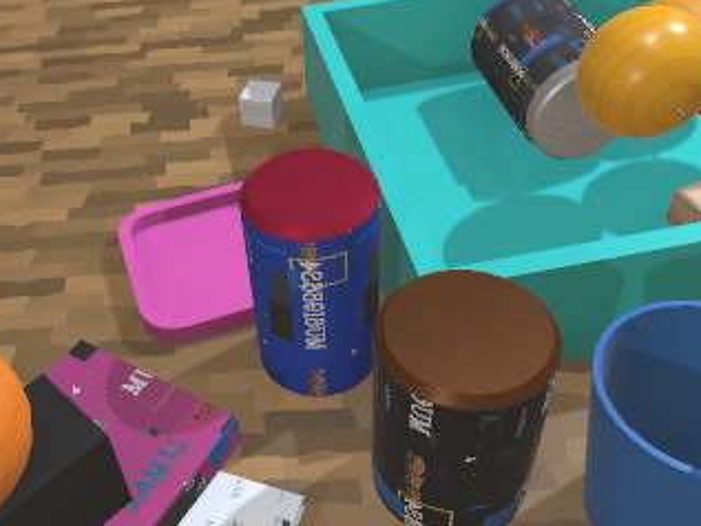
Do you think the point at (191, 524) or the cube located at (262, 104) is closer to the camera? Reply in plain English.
The point at (191, 524) is closest.
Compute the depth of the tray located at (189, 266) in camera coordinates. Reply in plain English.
Somewhere near 514 mm.
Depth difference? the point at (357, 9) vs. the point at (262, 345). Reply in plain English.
167 mm, approximately.
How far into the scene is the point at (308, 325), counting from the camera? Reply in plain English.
Looks like 399 mm.
